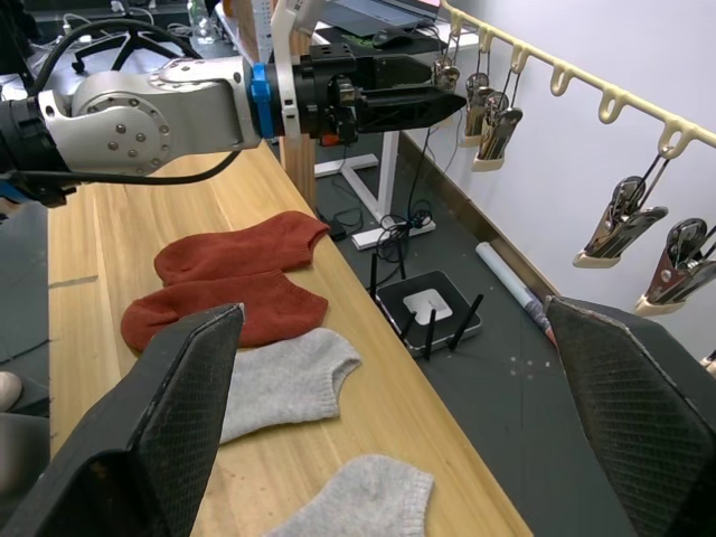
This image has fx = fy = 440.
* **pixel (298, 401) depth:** 0.377 metres.
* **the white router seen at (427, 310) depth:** 1.205 metres.
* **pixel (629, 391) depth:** 0.074 metres.
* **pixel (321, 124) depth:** 0.316 metres.
